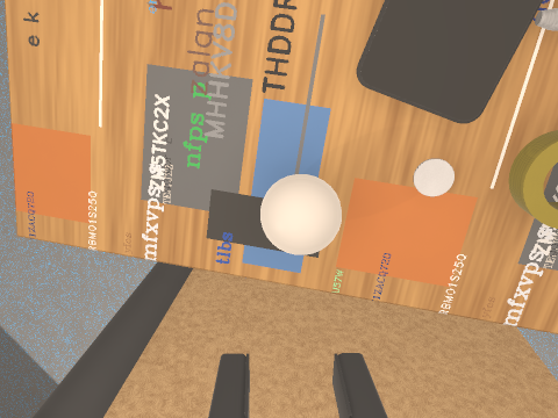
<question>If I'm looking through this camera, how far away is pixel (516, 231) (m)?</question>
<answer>0.269 m</answer>
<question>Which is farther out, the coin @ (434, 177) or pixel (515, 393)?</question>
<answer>pixel (515, 393)</answer>
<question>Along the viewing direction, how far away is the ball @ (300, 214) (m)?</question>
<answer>0.229 m</answer>
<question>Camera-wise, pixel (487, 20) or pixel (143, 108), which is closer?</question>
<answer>pixel (487, 20)</answer>
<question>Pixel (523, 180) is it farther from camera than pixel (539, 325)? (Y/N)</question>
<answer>N</answer>
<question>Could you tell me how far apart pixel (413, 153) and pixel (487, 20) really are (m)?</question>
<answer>0.076 m</answer>
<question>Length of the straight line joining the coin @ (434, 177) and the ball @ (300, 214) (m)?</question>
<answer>0.088 m</answer>
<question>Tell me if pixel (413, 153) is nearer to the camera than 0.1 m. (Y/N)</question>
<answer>N</answer>
